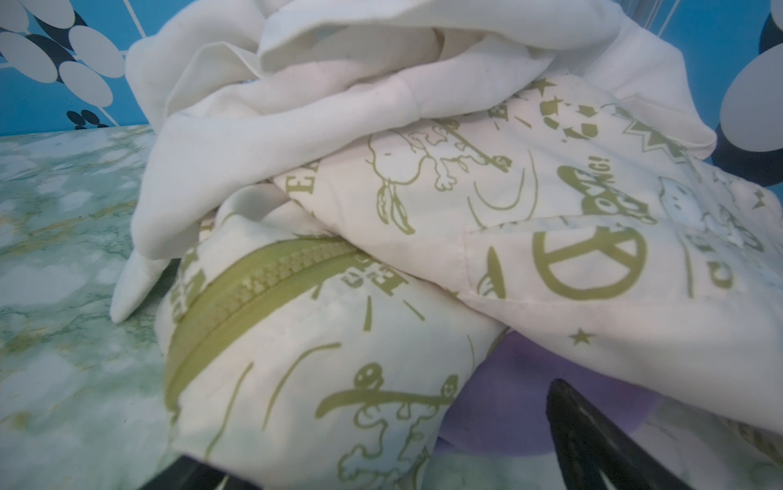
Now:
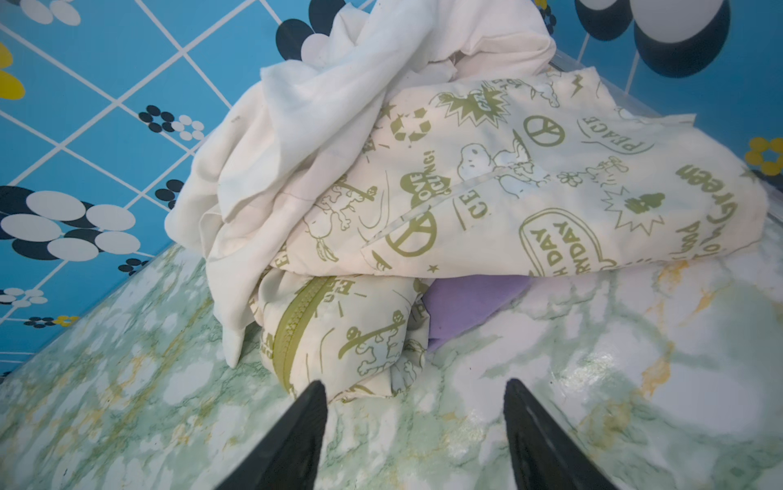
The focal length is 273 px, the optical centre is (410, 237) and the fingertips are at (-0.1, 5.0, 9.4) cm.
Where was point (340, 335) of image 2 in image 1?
[343, 366]
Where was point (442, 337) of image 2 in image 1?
[456, 443]
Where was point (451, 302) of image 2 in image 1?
[498, 393]
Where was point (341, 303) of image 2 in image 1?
[373, 302]
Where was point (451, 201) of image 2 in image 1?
[672, 234]
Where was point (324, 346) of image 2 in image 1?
[299, 371]
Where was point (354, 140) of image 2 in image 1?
[510, 78]
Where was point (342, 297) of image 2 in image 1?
[379, 294]
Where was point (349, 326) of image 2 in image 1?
[370, 358]
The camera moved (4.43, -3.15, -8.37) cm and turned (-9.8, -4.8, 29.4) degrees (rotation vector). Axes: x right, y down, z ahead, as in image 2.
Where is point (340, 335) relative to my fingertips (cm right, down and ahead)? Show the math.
Match in image 1: (343, 366)
Lens distortion: small
Corrected for the turn = (343, 366) rotated by (9.8, 4.8, -29.4) degrees = (425, 323)
Shift in x = 425 - 340 = 85 px
Pixels from centre = 425 - 410 = 15 px
Depth = (focal length · move right - pixels from centre · move ahead) / shift = (273 · 4.43 - 15 · (-8.37)) / 85 = (1209.39 - (-125.55)) / 85 = 1334.94 / 85 = 15.7 cm
Right of the camera ≈ -4.1 cm
Down from the camera ≈ 5.3 cm
From the fingertips = (right, down, depth) - fingertips = (-4.1, 5.3, 15.7) - (-0.1, 5.0, 9.4) = (-4.0, 0.3, 6.3) cm
Would closing now pinch that exact spot? no
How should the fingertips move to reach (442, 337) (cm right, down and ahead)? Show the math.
Match in image 1: (456, 443)
Lens distortion: small
Corrected for the turn = (456, 443) rotated by (9.8, 4.8, -29.4) degrees = (552, 335)
Shift in x = 552 - 442 = 110 px
Pixels from centre = 552 - 410 = 142 px
Depth = (focal length · move right - pixels from centre · move ahead) / shift = (273 · 4.43 - 142 · (-8.37)) / 110 = (1209.39 - (-1188.54)) / 110 = 2397.93 / 110 = 21.8 cm
Right of the camera ≈ 2.5 cm
Down from the camera ≈ 7.4 cm
From the fingertips = (right, down, depth) - fingertips = (2.5, 7.4, 21.8) - (-0.1, 5.0, 9.4) = (2.6, 2.4, 12.4) cm
Would closing now pinch that exact spot? no
